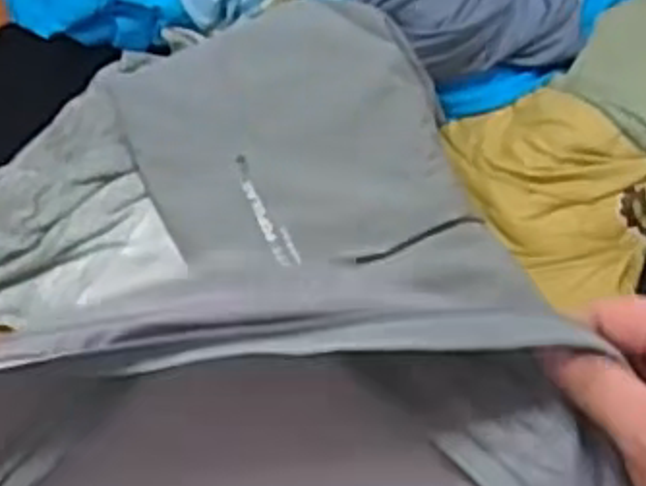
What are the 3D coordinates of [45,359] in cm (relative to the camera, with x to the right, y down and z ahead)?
(-10.2, 4.3, 40.3)

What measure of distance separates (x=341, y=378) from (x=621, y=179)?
2.829 feet

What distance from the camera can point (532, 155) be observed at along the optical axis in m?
1.276

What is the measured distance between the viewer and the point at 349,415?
17.65 inches

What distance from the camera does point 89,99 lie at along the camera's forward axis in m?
1.355

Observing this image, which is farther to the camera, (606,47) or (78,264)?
(606,47)

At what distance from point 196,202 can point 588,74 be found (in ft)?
1.642

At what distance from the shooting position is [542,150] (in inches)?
50.06

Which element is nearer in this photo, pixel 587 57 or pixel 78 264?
pixel 78 264

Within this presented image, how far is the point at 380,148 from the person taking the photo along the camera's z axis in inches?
47.63

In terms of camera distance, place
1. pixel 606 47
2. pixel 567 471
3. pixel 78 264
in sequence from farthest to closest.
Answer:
pixel 606 47, pixel 78 264, pixel 567 471

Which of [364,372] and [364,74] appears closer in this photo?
[364,372]

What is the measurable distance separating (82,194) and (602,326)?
2.901 feet

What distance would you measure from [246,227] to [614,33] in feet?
1.668

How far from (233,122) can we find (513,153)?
325mm

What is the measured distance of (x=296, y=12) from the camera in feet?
4.179

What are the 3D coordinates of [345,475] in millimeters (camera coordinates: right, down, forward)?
(9, 95, 452)

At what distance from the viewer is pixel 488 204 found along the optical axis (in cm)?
130.0

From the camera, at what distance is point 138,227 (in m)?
1.225

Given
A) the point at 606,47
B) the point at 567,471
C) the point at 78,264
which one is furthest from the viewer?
the point at 606,47

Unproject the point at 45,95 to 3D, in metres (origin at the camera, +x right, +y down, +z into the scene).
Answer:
(-0.341, -0.180, 1.363)

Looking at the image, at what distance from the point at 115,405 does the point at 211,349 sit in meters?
0.044

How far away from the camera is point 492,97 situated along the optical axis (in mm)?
1360
